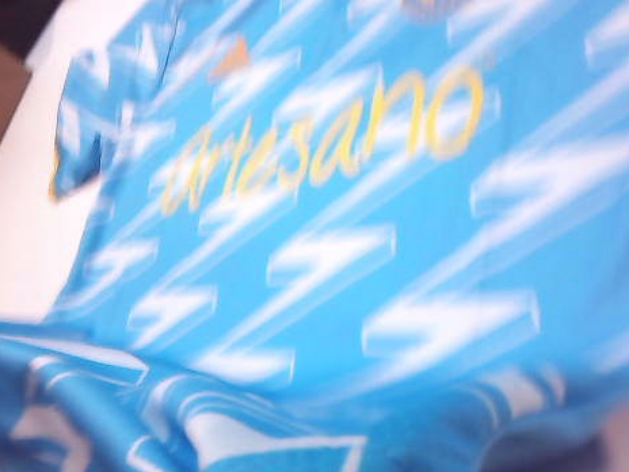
(1) what is distance between the spot at 27,7 and the spot at 79,44
Measure in centimetres.
Solution: 19.6 cm
(2) How far away from the viewer does the spot at 86,270 sit? Measure in centimetres.
Solution: 51.7 cm
(3) From where this photo was taken, how far away is the spot at 50,124? Measure in centimetres.
Solution: 70.7 cm
(4) For this image, determine the depth of the spot at 37,133. Measure in centimetres.
Solution: 72.1 cm
(5) Find the depth of the spot at 2,64. Measure in centimetres.
Solution: 78.9 cm
(6) the spot at 416,270 or the spot at 79,44 nearer to camera
Solution: The spot at 416,270
(7) How much distance separates the camera from the spot at 27,7? Measure in centimetres.
Solution: 87.6 cm
